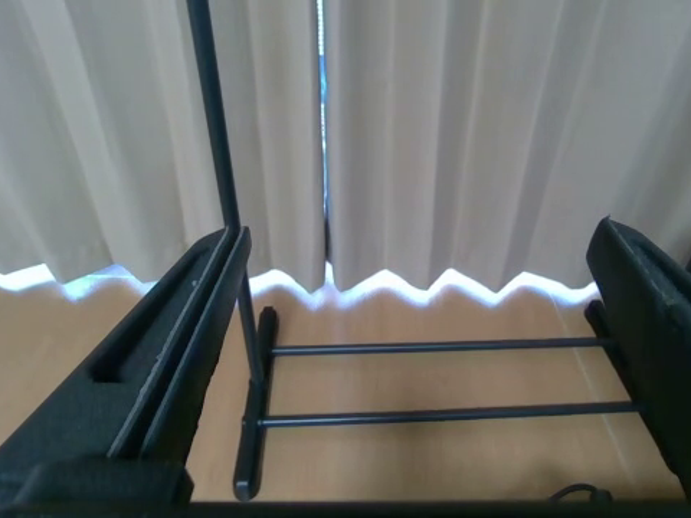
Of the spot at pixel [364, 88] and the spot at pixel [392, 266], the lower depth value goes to the spot at pixel [364, 88].
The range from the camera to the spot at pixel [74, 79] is 0.832 m.
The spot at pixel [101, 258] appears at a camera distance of 1.126 m.
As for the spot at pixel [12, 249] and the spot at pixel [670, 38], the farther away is the spot at pixel [12, 249].
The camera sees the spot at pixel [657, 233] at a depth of 0.965 m.
